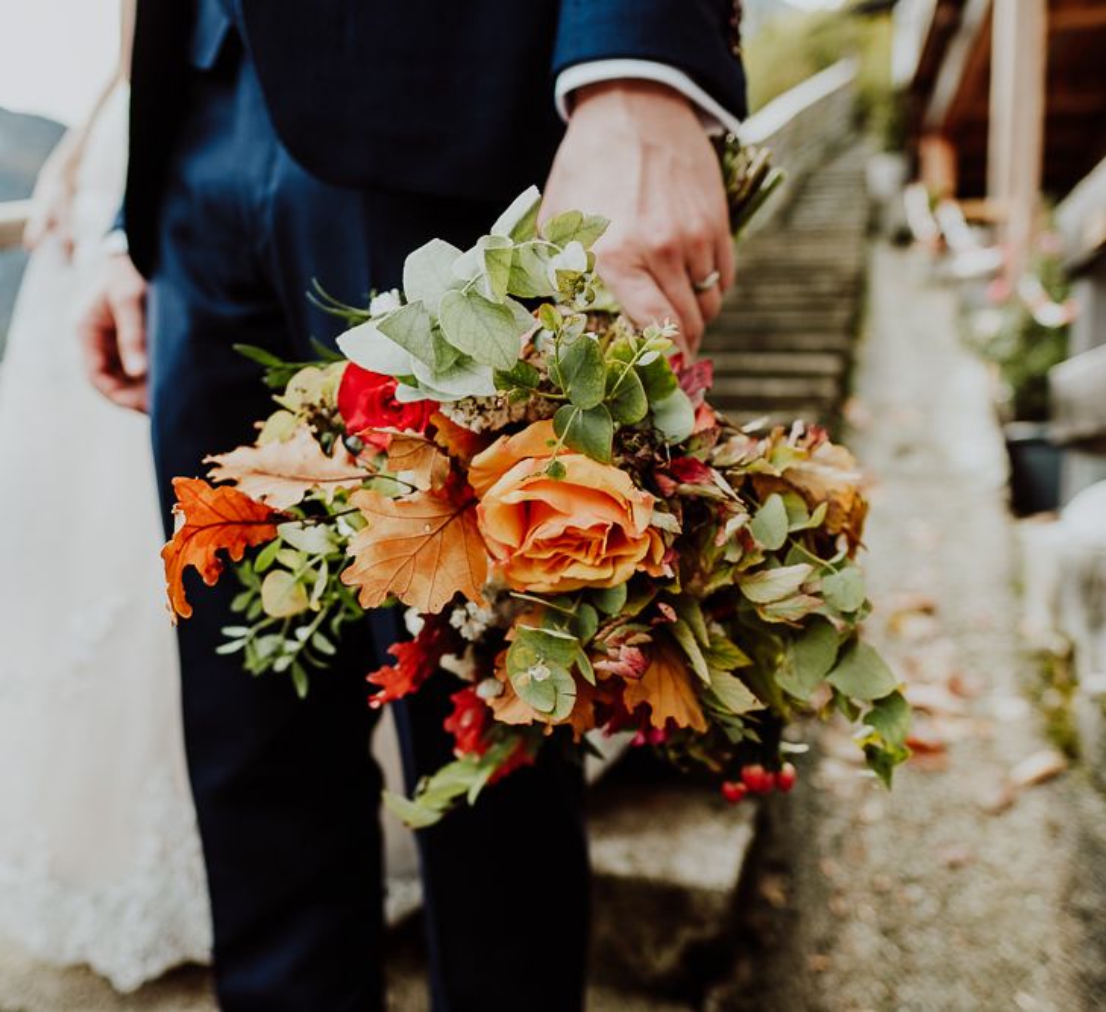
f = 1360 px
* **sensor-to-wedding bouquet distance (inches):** 22.2
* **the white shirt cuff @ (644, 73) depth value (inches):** 26.3
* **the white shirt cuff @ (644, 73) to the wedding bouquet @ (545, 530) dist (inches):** 9.9
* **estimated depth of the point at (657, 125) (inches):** 26.6
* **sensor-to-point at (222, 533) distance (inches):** 23.8
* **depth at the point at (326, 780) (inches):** 34.7
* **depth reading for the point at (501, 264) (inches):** 22.2
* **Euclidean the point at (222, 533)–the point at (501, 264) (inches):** 6.8
